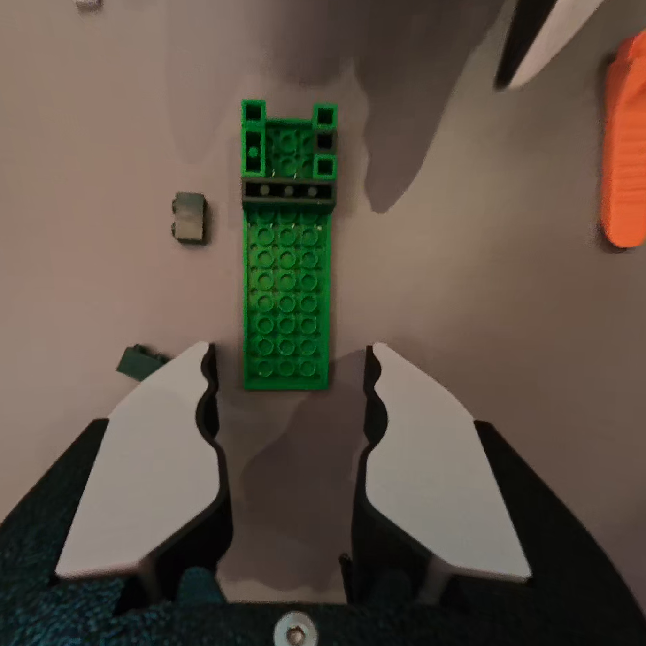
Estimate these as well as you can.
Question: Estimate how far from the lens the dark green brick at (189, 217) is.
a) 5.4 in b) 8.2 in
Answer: a

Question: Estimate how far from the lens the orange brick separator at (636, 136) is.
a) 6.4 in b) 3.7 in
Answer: a

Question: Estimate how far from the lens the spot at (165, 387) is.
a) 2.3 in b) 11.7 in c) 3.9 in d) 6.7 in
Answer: c

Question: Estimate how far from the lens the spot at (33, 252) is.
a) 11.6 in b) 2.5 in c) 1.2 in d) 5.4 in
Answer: d

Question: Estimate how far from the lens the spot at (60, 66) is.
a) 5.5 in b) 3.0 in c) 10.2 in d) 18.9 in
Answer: a

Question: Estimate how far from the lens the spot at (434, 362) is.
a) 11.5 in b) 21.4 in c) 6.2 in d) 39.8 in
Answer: c

